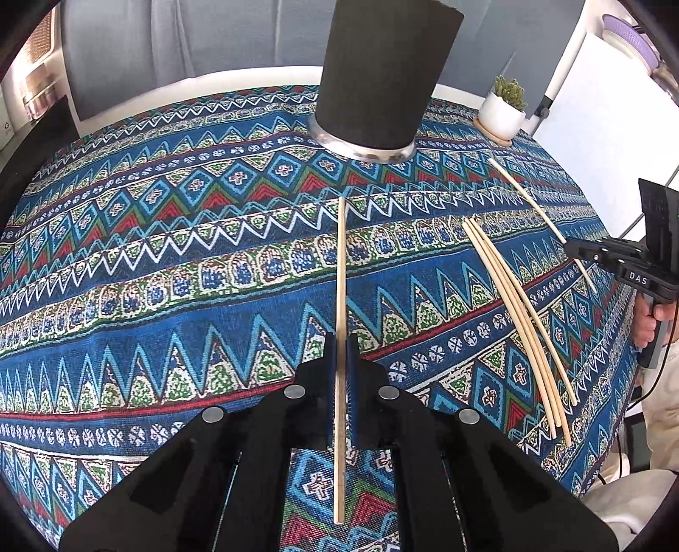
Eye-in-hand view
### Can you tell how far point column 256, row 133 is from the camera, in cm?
roughly 22.2 cm

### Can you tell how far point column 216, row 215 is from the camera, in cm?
roughly 16.2 cm

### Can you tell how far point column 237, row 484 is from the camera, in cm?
roughly 4.1 cm

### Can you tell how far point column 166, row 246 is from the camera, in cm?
roughly 14.5 cm

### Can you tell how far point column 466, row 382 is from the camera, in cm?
roughly 13.5 cm

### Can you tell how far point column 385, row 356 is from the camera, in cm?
roughly 13.7 cm

